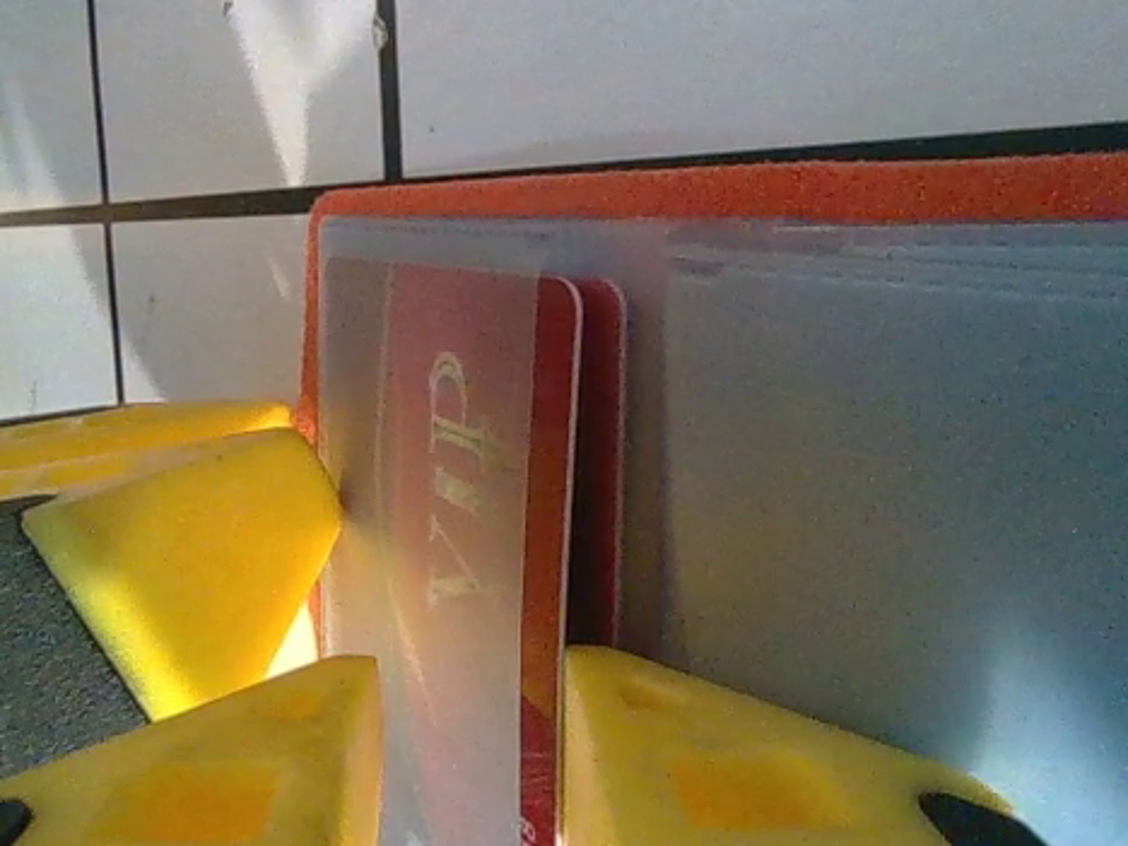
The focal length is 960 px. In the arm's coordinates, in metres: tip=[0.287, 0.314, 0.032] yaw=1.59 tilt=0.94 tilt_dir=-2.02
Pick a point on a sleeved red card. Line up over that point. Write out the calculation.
Sleeved red card: at (480, 461)
Spot straight below the gripper: (509, 683)
Error right in the image ≈ -0.005 m
Error up in the image ≈ 0.022 m
Image right, in the arm's axes = (cos(yaw), sin(yaw)) = (cos(1.59), sin(1.59)) = (-0.019, 1.000)
Image up, in the arm's axes = (-sin(yaw), cos(yaw)) = (-1.000, -0.019)
Move = error right · image right + error up · image up = -0.005 · (-0.019, 1.000) + 0.022 · (-1.000, -0.019) = (-0.022, -0.005) m
Target = tip + move = (0.287, 0.314) + (-0.022, -0.005) = (0.265, 0.309) m
Length of the move = √((-0.022)² + (-0.005)²) = 0.023 m
Lined up before the move (within 0.02 m)? 0.023 ≥ 0.02, so no
